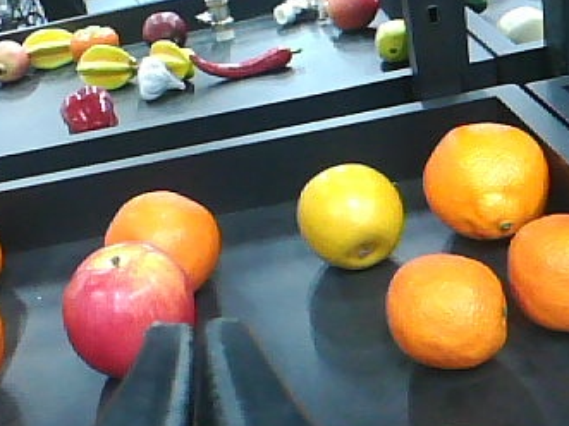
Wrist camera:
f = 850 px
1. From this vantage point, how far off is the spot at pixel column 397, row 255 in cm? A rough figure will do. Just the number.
71
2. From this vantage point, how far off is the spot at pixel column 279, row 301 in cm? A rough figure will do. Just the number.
68
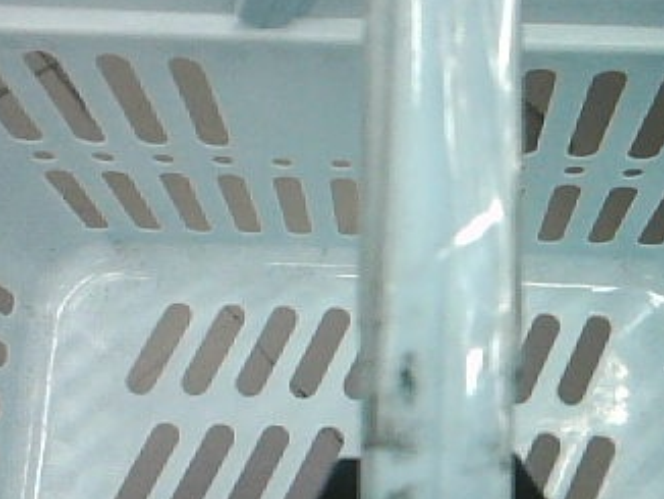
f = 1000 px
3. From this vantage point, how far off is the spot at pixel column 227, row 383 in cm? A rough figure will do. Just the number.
34
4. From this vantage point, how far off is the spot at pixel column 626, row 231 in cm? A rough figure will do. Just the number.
32
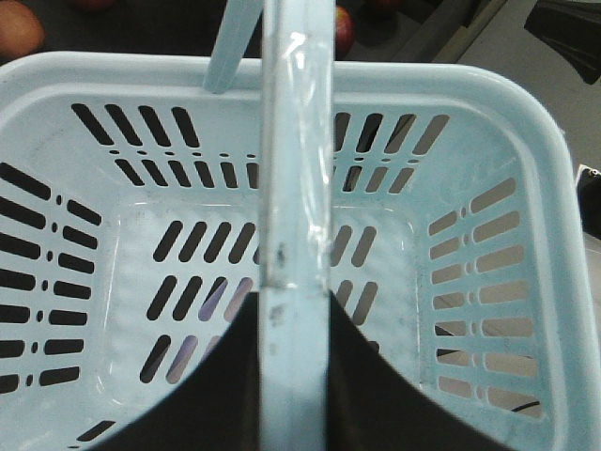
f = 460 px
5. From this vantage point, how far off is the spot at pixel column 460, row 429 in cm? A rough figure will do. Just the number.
6
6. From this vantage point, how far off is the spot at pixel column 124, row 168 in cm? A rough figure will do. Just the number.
31
